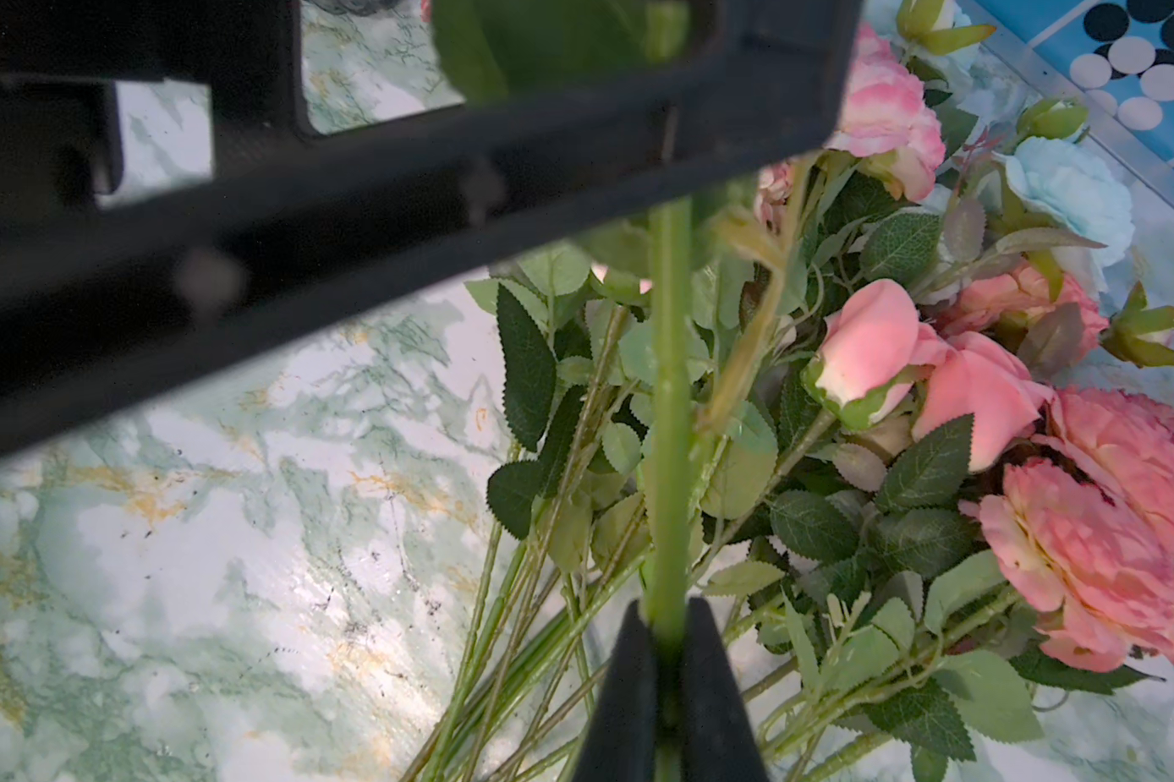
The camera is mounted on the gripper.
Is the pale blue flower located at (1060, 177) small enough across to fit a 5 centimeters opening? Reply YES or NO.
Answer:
YES.
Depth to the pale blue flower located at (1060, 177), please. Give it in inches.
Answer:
It's 9.8 inches away.
